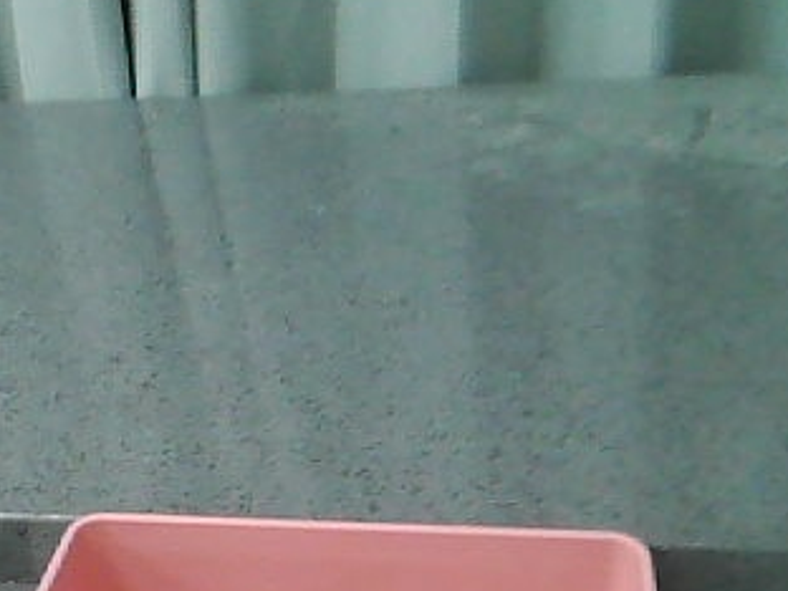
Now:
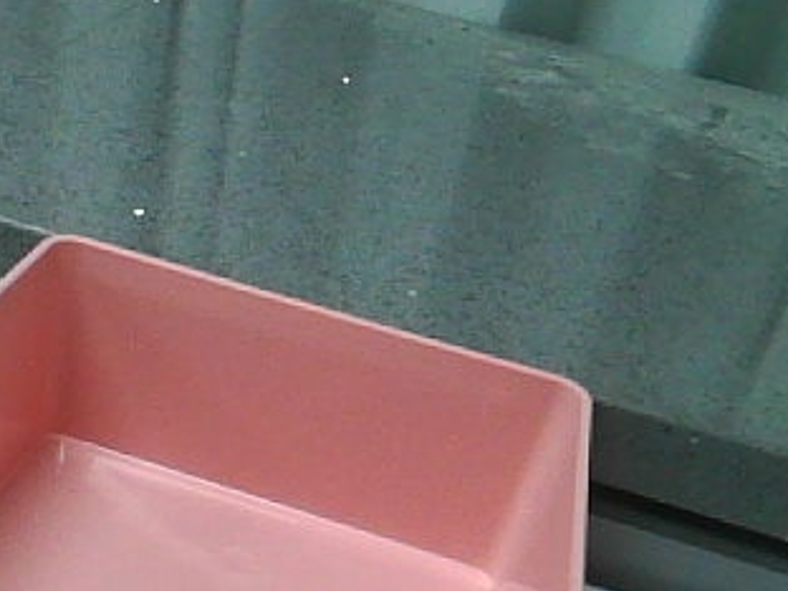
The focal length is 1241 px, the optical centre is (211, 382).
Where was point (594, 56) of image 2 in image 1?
[562, 89]
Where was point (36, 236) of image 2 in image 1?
[58, 524]
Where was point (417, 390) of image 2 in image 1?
[470, 584]
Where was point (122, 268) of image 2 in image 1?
[148, 542]
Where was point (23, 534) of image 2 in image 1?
out of view
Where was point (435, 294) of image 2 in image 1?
[459, 461]
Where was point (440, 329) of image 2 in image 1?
[476, 505]
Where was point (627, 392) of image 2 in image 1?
[682, 526]
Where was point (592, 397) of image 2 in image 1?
[647, 545]
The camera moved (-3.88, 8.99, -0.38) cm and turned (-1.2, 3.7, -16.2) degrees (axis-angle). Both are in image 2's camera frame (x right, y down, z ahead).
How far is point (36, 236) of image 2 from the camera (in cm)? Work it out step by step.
Match in image 1: (58, 524)
Lens distortion: small
With the camera's turn undone = (58, 524) rotated by (1.2, -3.7, 16.2) degrees = (-53, 439)
Parallax in y = 439 − 236 = 203 px
Pixels from centre = 439 − 382 = 57 px
Depth = (focal length × move down − pixels from centre × move ahead) ÷ parallax = (1241 × 8.99 − 57 × (-0.38)) ÷ 203 = (11156.59 − (-21.66)) ÷ 203 = 11178.25 ÷ 203 = 55.1 cm
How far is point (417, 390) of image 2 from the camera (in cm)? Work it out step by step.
Match in image 1: (470, 584)
Lens distortion: small
With the camera's turn undone = (470, 584) rotated by (1.2, -3.7, 16.2) degrees = (326, 608)
Parallax in y = 608 − 390 = 218 px
Pixels from centre = 608 − 382 = 226 px
Depth = (focal length × move down − pixels from centre × move ahead) ÷ parallax = (1241 × 8.99 − 226 × (-0.38)) ÷ 218 = (11156.59 − (-85.88)) ÷ 218 = 11242.47 ÷ 218 = 51.6 cm
